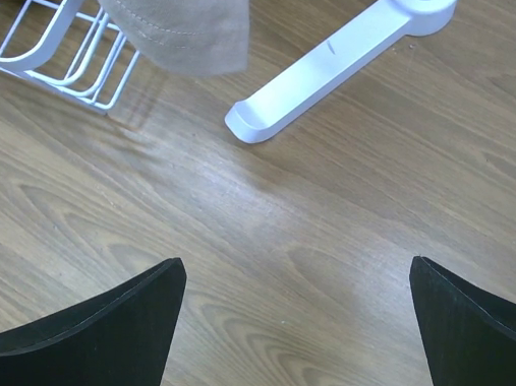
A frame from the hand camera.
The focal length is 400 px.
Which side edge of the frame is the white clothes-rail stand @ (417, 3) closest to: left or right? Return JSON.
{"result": "right"}
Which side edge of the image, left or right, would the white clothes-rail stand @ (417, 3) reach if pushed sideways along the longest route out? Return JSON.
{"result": "left"}
